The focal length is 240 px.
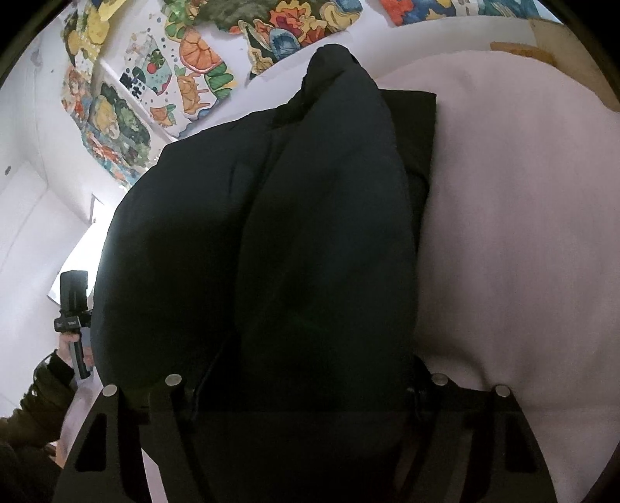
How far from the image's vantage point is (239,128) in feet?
0.520

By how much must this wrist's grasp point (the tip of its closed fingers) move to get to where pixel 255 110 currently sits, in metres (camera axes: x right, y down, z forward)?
(-0.099, -0.335, 0.241)

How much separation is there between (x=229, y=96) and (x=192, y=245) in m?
0.395

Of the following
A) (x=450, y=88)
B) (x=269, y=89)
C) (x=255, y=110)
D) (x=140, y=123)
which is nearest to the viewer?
(x=450, y=88)

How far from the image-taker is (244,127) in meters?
0.158

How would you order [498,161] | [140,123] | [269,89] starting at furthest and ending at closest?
[140,123] > [269,89] > [498,161]

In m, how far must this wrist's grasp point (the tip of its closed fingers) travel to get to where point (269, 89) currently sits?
0.407

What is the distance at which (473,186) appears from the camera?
0.253ft

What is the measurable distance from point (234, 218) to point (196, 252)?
29 millimetres

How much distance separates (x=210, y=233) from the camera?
0.415 feet

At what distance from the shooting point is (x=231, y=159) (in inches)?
5.58

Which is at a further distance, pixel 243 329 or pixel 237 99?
pixel 237 99

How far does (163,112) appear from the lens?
390 millimetres

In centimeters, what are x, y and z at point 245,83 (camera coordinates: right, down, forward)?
(-11.1, -33.2, 32.2)

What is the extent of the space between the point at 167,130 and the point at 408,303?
63.5cm

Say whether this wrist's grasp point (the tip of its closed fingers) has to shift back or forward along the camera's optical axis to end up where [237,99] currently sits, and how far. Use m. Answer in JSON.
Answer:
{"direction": "forward", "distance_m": 0.225}

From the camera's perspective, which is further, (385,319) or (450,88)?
(450,88)

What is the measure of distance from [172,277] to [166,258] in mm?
13

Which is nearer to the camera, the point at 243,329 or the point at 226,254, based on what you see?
the point at 243,329

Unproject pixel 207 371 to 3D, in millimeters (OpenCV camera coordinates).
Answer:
(-39, 41, 82)

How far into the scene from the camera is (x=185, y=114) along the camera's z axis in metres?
0.393

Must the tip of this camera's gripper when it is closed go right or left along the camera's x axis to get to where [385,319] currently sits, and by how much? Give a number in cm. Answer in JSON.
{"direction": "right", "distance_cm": 2.5}

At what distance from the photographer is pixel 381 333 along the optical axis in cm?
7.4

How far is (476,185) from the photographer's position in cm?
7.6

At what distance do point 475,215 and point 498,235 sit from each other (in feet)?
0.045

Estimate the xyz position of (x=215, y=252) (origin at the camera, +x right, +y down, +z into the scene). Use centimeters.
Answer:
(-5.0, -0.9, 12.4)

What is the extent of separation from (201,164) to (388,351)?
16.3 centimetres
